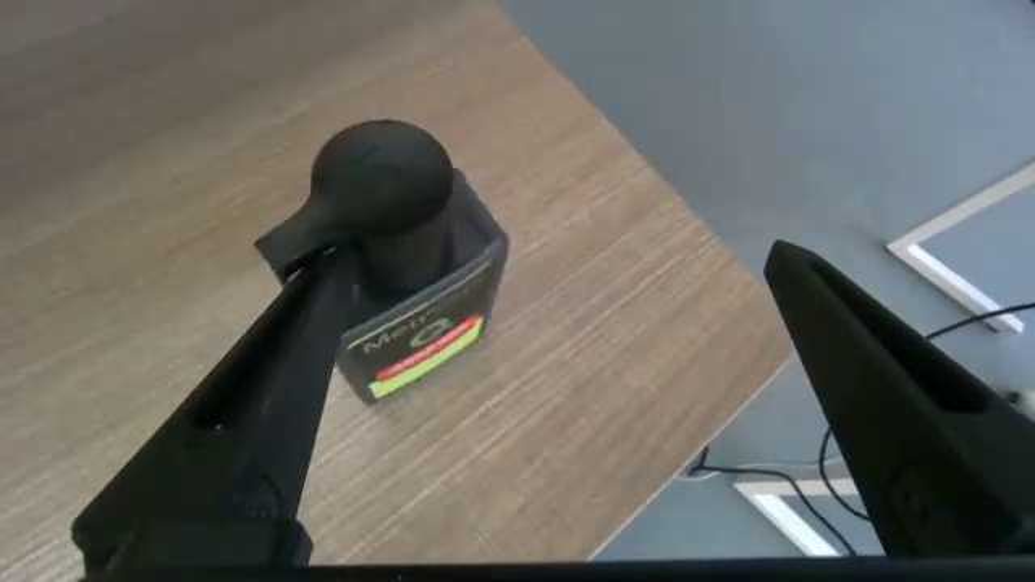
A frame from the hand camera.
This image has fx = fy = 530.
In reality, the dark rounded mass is 3.0 cm wide.
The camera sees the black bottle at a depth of 11.4 cm.
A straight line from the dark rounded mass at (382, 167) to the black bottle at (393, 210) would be 1.0 cm long.
